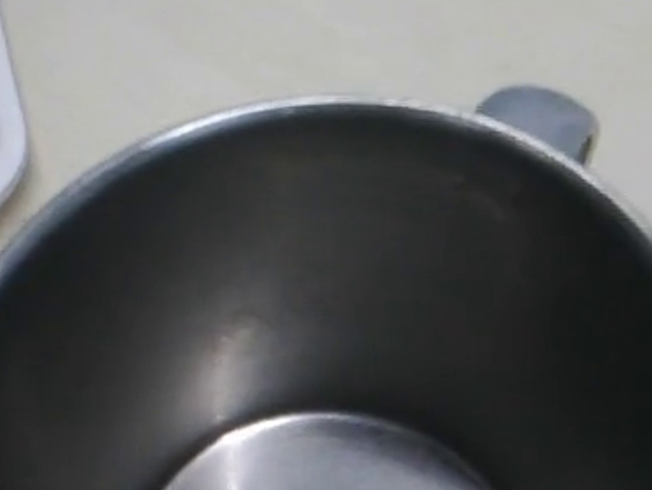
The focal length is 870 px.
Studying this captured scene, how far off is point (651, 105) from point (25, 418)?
20.0 cm

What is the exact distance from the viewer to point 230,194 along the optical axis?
0.402 feet

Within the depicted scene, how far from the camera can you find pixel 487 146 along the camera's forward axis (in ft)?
0.383

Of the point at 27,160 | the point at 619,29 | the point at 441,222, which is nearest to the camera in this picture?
the point at 441,222

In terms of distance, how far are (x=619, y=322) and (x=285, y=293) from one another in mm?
49

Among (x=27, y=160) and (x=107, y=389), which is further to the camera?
(x=27, y=160)

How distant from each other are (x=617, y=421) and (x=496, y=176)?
3.4 centimetres

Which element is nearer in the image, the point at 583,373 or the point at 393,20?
the point at 583,373

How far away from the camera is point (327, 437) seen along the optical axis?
0.146 meters

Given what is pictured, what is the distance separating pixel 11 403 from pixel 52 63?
0.619ft

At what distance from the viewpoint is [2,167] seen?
0.217 meters

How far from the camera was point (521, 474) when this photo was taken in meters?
0.132

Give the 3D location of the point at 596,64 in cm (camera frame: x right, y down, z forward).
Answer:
(7.7, -5.2, 26.0)

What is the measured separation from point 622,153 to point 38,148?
15.5cm

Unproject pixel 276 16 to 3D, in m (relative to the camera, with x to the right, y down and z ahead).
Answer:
(-0.016, -0.072, 0.278)

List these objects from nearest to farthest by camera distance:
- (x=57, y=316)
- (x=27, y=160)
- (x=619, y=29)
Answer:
(x=57, y=316), (x=27, y=160), (x=619, y=29)

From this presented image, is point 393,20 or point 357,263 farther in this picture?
point 393,20

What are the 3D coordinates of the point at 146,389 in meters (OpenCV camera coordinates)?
(-0.027, 0.021, 0.128)

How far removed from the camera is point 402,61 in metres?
0.262

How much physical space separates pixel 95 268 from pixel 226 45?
0.561ft

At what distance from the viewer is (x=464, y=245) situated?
12.8 centimetres

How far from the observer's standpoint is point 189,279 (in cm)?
12.6

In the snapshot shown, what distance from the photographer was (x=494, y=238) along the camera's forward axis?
4.88 inches
